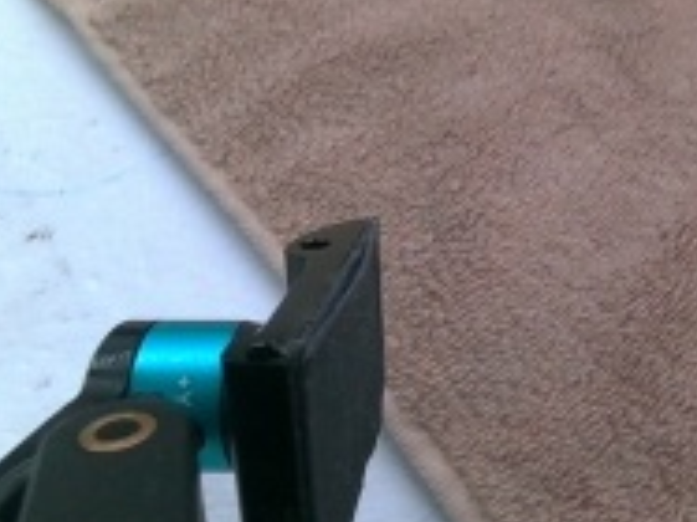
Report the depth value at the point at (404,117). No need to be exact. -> 20 centimeters
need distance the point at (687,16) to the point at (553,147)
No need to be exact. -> 7 centimeters
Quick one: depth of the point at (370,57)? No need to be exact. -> 21 centimeters
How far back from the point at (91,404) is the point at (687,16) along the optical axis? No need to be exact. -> 13 centimeters
